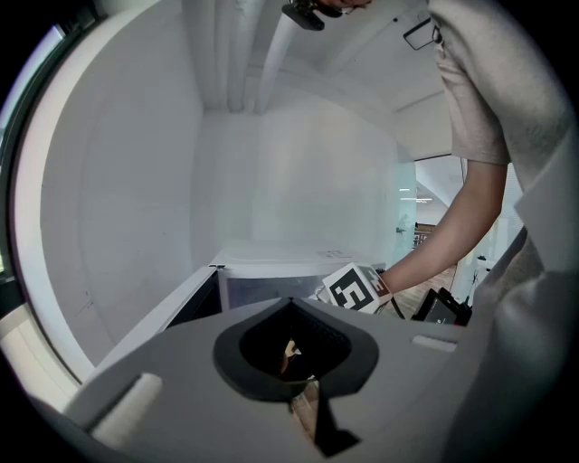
Operator: Camera distance of the point at [280, 270] in inches? Round it. Digits only.
Robot: 11
Operator: What's the distance from my viewpoint to the surface at [314, 148] in inches? Round it. Digits only.
Robot: 47
Operator: Camera-to-surface at [303, 238] range in inches? Round it. Digits only.
Robot: 50
Operator: how far between the surface at [303, 238] and the point at [280, 270]
In inches, please. Round it. Digits only.
Robot: 39
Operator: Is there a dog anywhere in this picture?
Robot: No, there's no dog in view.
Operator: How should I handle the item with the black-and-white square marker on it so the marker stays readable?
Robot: Hold it by its edges and keep your fingers off the printed pattern.
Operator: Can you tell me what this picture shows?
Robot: It's a fisheye view of a white-walled room with pipes overhead, where a person in a light short-sleeved top reaches an arm toward a black-and-white square marker, with a grey surface and a dark opening in the foreground.
